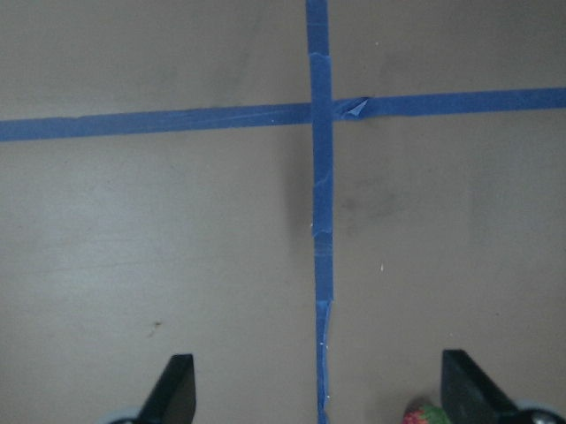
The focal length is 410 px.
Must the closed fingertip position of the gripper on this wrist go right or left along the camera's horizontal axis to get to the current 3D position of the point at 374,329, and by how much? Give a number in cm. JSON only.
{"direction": "right", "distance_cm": 3.8}

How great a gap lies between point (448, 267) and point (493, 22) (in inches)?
4.82

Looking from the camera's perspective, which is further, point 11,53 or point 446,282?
point 446,282

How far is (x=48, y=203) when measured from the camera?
8.10 inches

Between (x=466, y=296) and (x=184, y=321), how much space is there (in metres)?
0.156

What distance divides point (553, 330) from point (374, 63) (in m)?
0.182

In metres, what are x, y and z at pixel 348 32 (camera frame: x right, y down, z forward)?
(0.030, -0.084, 0.189)

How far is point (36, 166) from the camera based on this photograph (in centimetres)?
20.1

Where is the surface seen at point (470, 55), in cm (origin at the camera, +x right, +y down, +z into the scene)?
(8.8, -7.5, 19.3)

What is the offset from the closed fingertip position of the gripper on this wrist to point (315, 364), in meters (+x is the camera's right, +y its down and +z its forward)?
(0.006, 0.029, 0.075)

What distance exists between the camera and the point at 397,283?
0.733 feet

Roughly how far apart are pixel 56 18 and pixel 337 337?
21.1 cm

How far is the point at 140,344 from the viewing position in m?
0.228

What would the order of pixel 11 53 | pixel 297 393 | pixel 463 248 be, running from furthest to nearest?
pixel 297 393, pixel 463 248, pixel 11 53

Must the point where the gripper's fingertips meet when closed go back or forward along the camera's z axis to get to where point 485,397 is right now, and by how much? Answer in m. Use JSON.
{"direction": "back", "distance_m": 0.047}

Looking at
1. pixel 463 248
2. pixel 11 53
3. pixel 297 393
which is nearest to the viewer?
pixel 11 53

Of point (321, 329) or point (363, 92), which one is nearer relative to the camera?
point (363, 92)

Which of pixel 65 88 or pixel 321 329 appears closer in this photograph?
pixel 65 88

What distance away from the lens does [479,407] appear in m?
0.117

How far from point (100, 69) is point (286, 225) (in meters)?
0.116

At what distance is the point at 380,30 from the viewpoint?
0.189 meters

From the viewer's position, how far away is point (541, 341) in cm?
23.6

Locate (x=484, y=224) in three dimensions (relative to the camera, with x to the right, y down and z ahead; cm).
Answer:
(10.5, 0.6, 21.6)

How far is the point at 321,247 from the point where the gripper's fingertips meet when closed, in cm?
6.9

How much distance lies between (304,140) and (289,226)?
4.5 centimetres

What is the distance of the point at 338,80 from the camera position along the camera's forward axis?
19.4 centimetres

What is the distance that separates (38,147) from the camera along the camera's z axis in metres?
0.198
